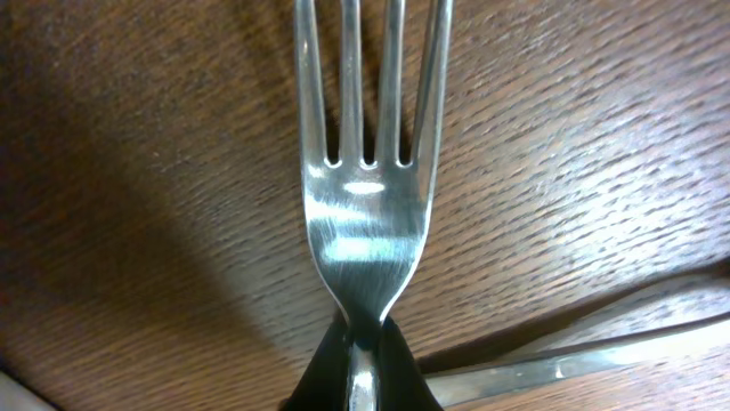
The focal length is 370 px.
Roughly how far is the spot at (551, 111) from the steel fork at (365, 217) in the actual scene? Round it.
The estimated distance from the steel fork at (365, 217) to the spot at (551, 111) is 4 cm.

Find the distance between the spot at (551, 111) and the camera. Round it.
Seen from the camera, the spot at (551, 111) lies at a depth of 7 cm.

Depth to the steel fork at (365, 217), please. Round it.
The estimated depth of the steel fork at (365, 217) from the camera is 8 cm.

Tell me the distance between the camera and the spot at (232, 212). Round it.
The spot at (232, 212) sits 8 cm from the camera.

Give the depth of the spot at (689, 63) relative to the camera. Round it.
The distance between the lens and the spot at (689, 63) is 7 cm.

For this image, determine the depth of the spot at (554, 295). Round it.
Looking through the camera, the spot at (554, 295) is about 9 cm away.

